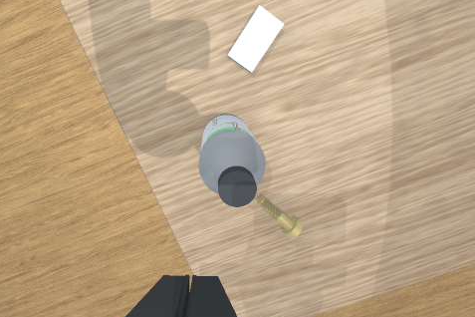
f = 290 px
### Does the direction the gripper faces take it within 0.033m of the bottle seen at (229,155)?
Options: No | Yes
Yes

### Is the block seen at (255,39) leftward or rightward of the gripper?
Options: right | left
right

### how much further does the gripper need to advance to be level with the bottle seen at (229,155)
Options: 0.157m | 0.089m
0.157m

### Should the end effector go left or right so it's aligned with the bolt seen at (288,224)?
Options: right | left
right

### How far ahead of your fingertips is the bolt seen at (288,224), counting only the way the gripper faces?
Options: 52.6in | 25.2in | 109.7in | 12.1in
12.1in

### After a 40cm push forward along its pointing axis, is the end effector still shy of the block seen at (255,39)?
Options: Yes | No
No

